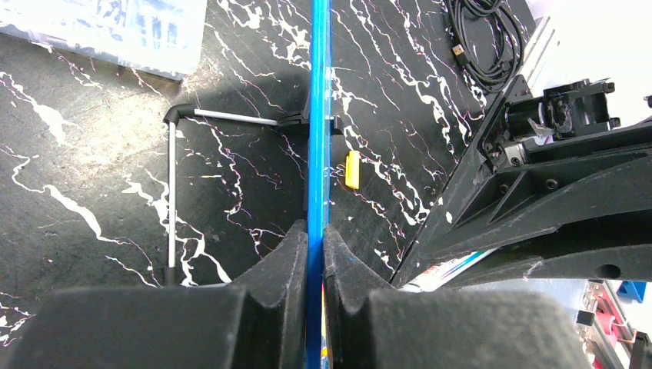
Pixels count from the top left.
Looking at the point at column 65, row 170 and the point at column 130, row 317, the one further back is the point at column 65, row 170.
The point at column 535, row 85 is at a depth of 25.1 inches.
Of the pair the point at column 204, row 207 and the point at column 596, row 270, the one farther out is the point at column 204, row 207.
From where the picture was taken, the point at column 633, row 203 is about 5.5 inches away.
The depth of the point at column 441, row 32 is 19.0 inches.
